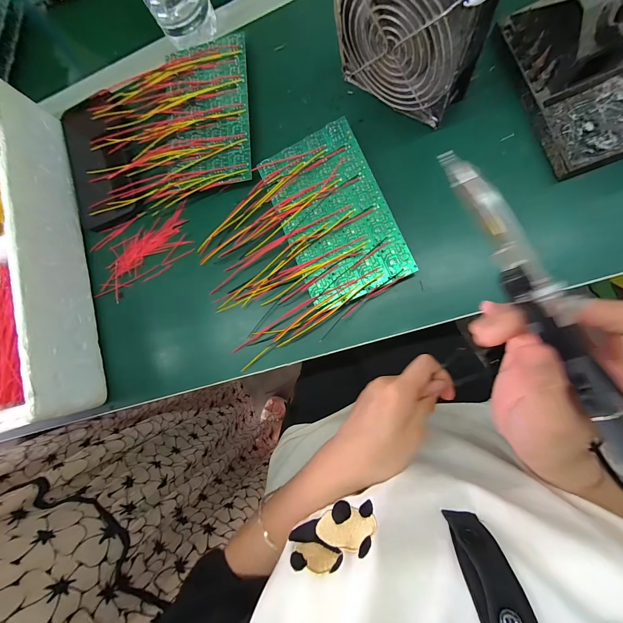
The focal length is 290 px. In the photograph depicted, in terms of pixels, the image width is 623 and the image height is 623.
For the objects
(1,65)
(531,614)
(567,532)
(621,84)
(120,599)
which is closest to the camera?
(531,614)

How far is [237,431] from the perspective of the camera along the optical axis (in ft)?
2.191

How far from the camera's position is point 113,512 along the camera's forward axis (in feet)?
1.099

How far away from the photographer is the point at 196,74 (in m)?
0.336

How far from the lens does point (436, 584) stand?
0.535 feet

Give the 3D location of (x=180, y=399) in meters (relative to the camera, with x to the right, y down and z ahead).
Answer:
(-0.313, 0.210, 0.693)

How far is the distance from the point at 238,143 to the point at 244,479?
22.41 inches

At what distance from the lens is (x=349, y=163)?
28.9 centimetres

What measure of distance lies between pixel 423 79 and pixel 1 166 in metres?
0.418

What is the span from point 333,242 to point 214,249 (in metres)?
0.135

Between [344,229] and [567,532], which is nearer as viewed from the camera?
[567,532]

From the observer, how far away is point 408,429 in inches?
9.05

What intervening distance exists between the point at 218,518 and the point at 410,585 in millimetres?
358

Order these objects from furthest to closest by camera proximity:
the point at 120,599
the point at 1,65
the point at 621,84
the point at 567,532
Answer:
the point at 1,65, the point at 120,599, the point at 621,84, the point at 567,532

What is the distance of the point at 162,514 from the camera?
36.3 centimetres

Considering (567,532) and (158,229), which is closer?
(567,532)

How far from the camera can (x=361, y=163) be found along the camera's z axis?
287 millimetres

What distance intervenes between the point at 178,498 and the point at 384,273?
396 millimetres

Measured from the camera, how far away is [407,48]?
0.232 m

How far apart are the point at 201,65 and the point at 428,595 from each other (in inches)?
20.05

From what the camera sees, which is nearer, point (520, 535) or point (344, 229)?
point (520, 535)

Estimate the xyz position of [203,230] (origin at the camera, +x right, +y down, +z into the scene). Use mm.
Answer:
(-123, -93, 333)

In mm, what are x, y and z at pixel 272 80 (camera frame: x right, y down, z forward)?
(-43, -257, 324)
